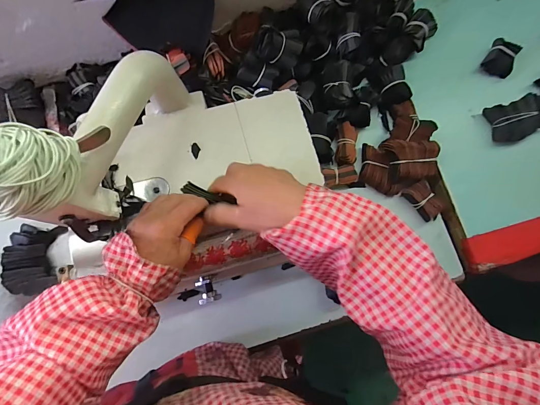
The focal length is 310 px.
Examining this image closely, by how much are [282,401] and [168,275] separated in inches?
6.57

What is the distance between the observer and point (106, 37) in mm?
509

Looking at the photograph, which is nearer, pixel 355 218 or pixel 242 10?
pixel 355 218

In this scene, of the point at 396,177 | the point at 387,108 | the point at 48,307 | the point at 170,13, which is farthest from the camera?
the point at 387,108

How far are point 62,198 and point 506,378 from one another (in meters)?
0.36

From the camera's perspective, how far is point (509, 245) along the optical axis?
50.6 centimetres

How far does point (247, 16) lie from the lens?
0.54m

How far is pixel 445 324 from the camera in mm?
252

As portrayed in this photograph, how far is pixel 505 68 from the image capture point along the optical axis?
57.0 cm

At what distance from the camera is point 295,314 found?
1.713 ft

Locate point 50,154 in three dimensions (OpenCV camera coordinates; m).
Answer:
(-0.162, -0.035, 0.227)

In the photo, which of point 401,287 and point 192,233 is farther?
point 192,233

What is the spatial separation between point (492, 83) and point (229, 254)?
1.905ft

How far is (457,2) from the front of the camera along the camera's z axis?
62.6 cm

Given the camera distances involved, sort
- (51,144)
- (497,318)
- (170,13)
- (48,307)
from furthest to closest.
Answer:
1. (497,318)
2. (170,13)
3. (48,307)
4. (51,144)

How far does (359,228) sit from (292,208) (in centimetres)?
6.4

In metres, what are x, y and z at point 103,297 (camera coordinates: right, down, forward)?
(-0.152, 0.087, 0.283)

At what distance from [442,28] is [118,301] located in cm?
76.8

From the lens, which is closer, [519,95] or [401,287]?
[401,287]

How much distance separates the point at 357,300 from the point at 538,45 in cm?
64.7

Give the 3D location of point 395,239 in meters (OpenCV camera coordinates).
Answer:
(0.119, 0.035, 0.293)

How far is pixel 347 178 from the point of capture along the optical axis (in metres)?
0.55

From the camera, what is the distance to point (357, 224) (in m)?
0.28
